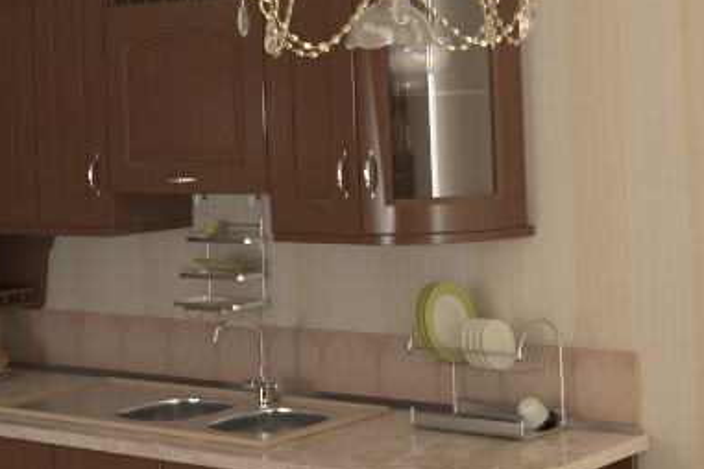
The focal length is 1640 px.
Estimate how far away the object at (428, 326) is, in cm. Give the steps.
Endpoints: (435, 282), (436, 358)
Physical size ≈ 18.8 cm
Size in the image = √((436 - 435)² + (358 - 282)²) = 76 px
Depth = focal length · physical size / size in the image = 1640 · 18.8 / 76 = 405.7 cm
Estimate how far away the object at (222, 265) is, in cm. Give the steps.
Endpoints: (194, 260), (258, 268)
Physical size ≈ 18.0 cm
Size in the image = √((258 - 194)² + (268 - 260)²) = 64 px
Depth = focal length · physical size / size in the image = 1640 · 18.0 / 64 = 461.2 cm
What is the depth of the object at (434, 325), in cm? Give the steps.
Endpoints: (439, 282), (439, 359)
Physical size ≈ 19.1 cm
Size in the image = 359 - 282 = 77 px
Depth = focal length · physical size / size in the image = 1640 · 19.1 / 77 = 406.8 cm
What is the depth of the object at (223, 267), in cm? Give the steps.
Endpoints: (197, 264), (258, 268)
Physical size ≈ 16.9 cm
Size in the image = √((258 - 197)² + (268 - 264)²) = 61 px
Depth = focal length · physical size / size in the image = 1640 · 16.9 / 61 = 454.4 cm
